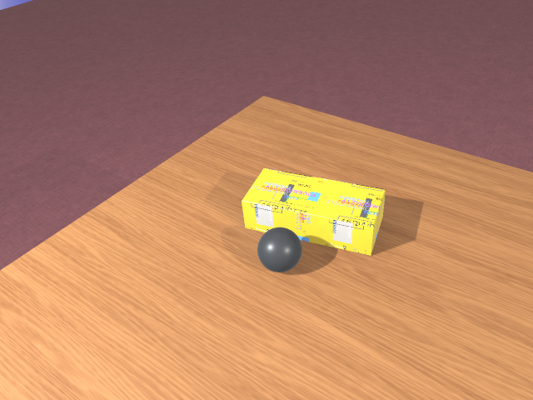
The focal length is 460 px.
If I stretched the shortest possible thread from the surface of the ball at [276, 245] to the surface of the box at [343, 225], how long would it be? 1.6 cm.
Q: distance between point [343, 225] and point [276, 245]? 6.5 cm.
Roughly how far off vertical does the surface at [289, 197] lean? 90°.
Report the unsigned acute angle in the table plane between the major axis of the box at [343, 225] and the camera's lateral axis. 22°.
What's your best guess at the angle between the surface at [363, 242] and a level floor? 90°.
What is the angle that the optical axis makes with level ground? 39°.
